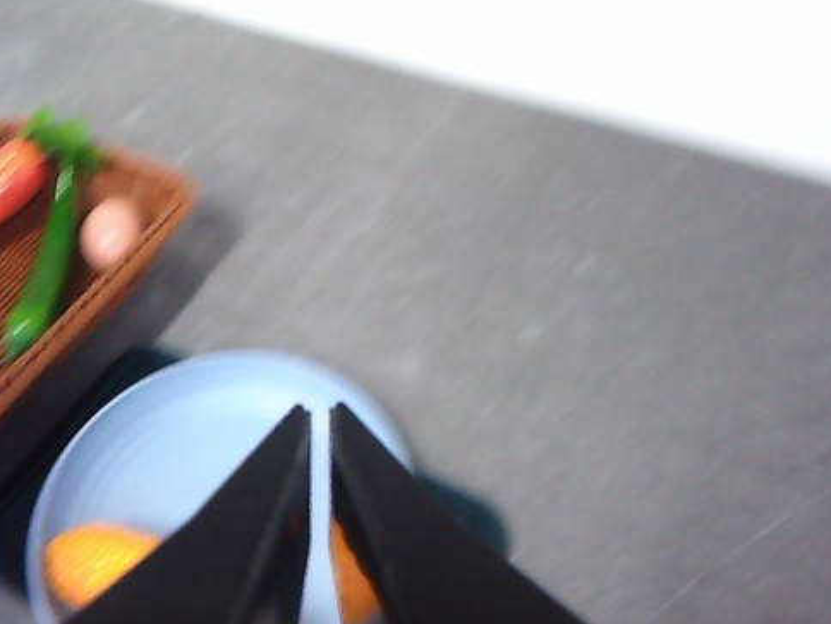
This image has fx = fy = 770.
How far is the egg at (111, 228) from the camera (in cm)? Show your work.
Physical size ≈ 5.3 cm
Edge pixels: (84, 257), (136, 204)
Size in pixels = √((136 − 84)² + (257 − 204)²) = 74 px
Distance from the camera = focal length × physical size / size in pixels = 770 × 5.3 / 74 = 55.1 cm
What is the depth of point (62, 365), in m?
0.516
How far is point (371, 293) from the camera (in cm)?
56.8
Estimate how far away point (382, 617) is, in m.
0.075
